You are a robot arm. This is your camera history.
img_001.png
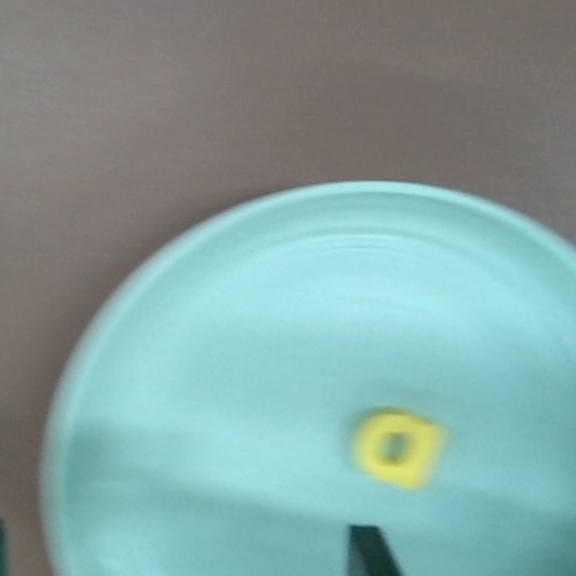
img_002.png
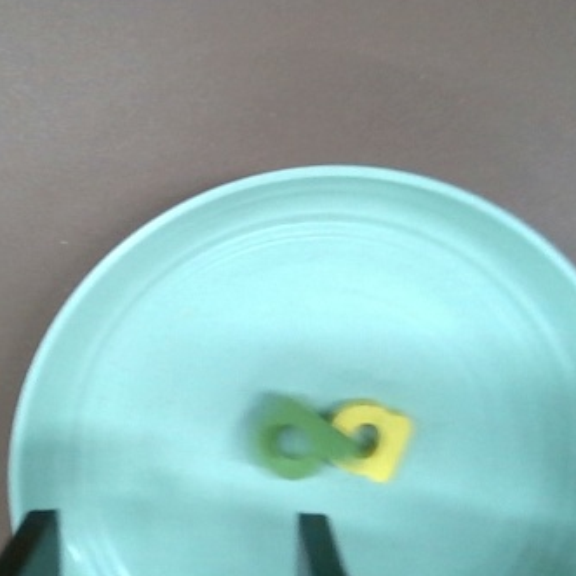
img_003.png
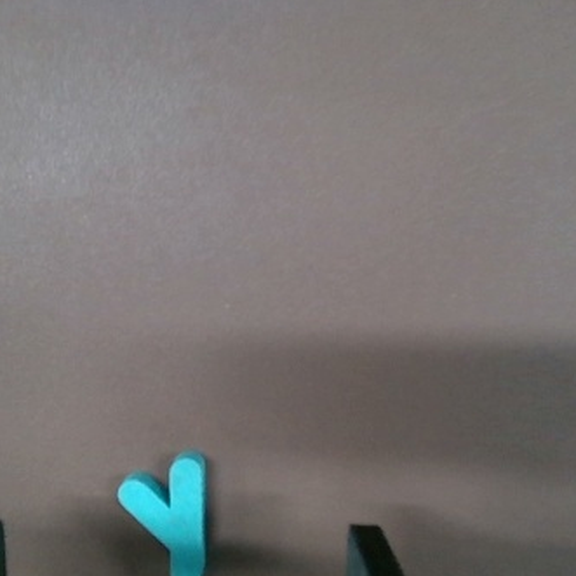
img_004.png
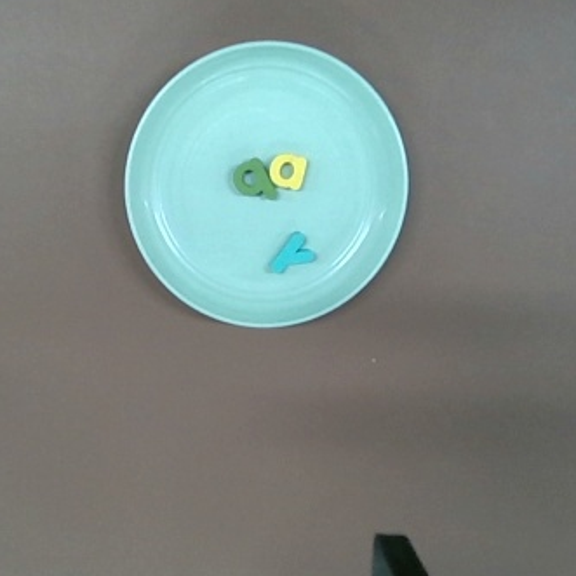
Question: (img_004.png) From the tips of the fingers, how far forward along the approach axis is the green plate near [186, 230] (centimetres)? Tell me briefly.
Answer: Something like 34.0 cm.

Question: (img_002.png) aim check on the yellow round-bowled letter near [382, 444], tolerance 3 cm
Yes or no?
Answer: no

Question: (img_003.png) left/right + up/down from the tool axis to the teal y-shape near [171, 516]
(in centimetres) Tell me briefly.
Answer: 0.3 cm left and 0.3 cm up should do it.

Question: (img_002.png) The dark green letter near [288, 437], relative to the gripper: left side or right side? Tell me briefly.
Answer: Right, judging by the image.

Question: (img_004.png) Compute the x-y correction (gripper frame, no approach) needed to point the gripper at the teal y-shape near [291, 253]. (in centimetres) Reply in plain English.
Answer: 6.2 cm right and 5.8 cm up to line up with the teal y-shape near [291, 253].

